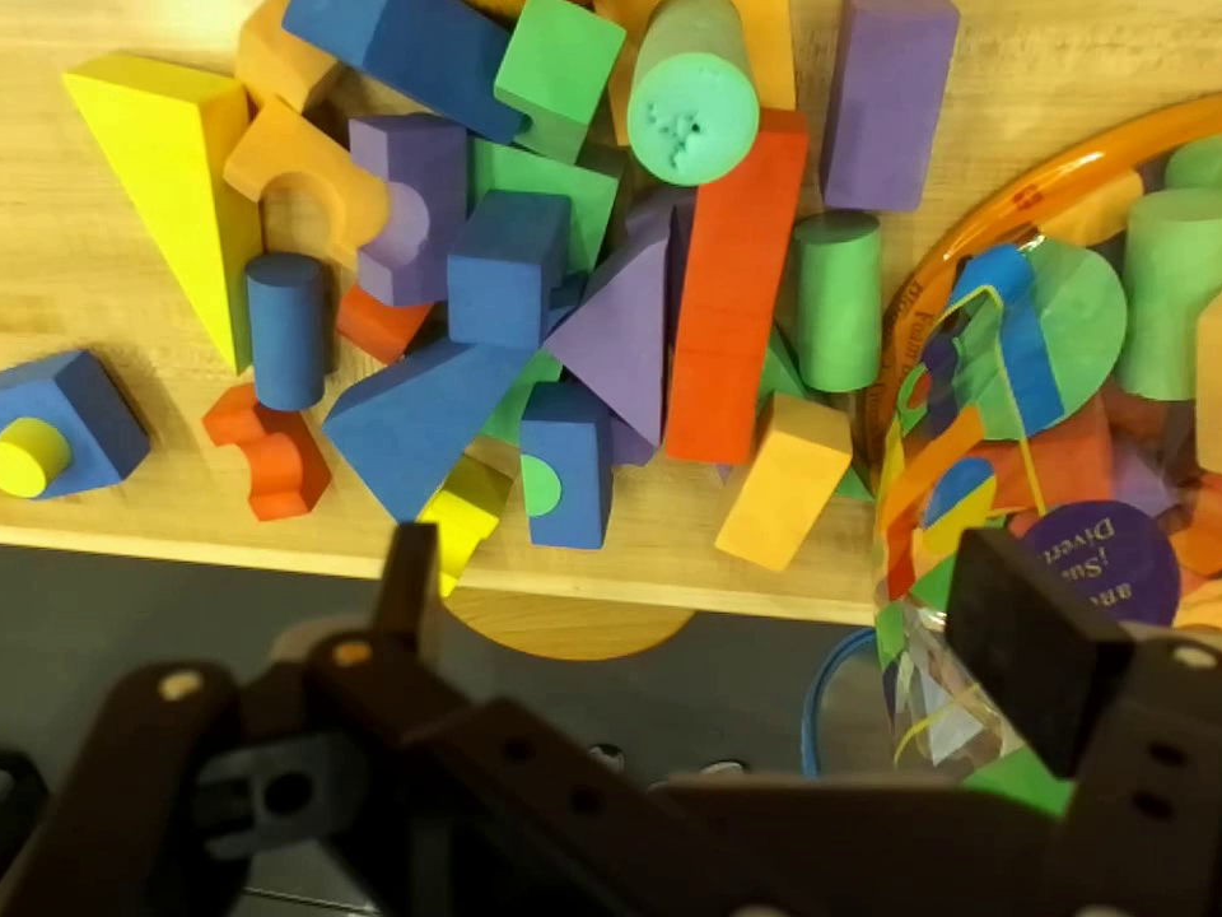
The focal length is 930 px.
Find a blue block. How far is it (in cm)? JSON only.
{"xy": [59, 390], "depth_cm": 52.6}
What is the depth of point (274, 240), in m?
0.482
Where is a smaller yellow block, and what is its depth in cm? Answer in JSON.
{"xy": [24, 454], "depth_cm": 52.6}
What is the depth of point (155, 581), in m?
2.162
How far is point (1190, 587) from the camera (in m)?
0.413
